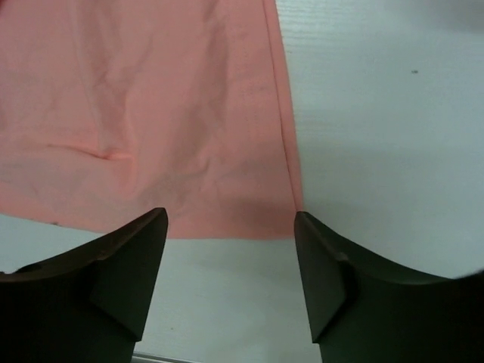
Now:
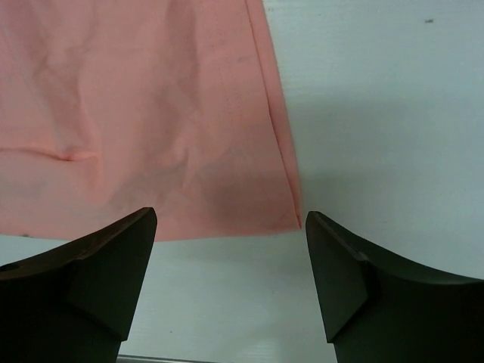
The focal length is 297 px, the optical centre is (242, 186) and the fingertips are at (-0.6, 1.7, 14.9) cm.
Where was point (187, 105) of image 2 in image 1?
[214, 122]
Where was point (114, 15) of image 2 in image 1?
[165, 46]
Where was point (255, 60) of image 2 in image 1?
[274, 89]
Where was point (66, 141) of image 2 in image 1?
[108, 142]
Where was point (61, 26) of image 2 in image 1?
[122, 50]
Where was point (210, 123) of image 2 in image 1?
[231, 138]
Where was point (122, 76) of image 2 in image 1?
[163, 93]
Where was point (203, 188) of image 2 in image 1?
[219, 193]
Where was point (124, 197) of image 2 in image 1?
[150, 194]
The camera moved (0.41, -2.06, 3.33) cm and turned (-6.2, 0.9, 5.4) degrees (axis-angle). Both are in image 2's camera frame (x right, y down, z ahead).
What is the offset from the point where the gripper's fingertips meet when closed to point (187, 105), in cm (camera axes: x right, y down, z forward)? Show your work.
In image 1: (214, 122)
Lens distortion: small
With the camera's turn undone = (214, 122) rotated by (6.2, -0.9, -5.4) degrees = (201, 91)
Parallax in x = 201 − 187 = 14 px
Pixels from centre = 201 − 242 = -41 px
Depth = (focal length × move right − pixels from centre × move ahead) / parallax = (297 × 0.41 − (-41) × 3.33) / 14 = (121.77 − (-136.53)) / 14 = 258.3 / 14 = 18.4 cm
Right of the camera = (x − centre x) × depth / focal length = (187 − 242) × 18.4 / 297 = -3.4 cm
Down from the camera = (y − centre y) × depth / focal length = (105 − 186) × 18.4 / 297 = -5.0 cm
Offset = (right, down, depth) − fingertips = (-3.4, -5.0, 18.4) − (-0.6, 1.7, 14.9) = (-2.8, -6.7, 3.5) cm
Between the fingers? no
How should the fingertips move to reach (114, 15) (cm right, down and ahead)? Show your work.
In image 1: (165, 46)
Lens distortion: small
With the camera's turn undone = (165, 46) rotated by (6.2, -0.9, -5.4) degrees = (140, 13)
Parallax in x = 140 − 114 = 26 px
Pixels from centre = 140 − 242 = -102 px
Depth = (focal length × move right − pixels from centre × move ahead) / parallax = (297 × 0.41 − (-102) × 3.33) / 26 = (121.77 − (-339.66)) / 26 = 461.43 / 26 = 17.7 cm
Right of the camera ≈ -7.8 cm
Down from the camera ≈ -10.3 cm
Offset = (right, down, depth) − fingertips = (-7.8, -10.3, 17.7) − (-0.6, 1.7, 14.9) = (-7.2, -12.0, 2.8) cm
Between the fingers? no
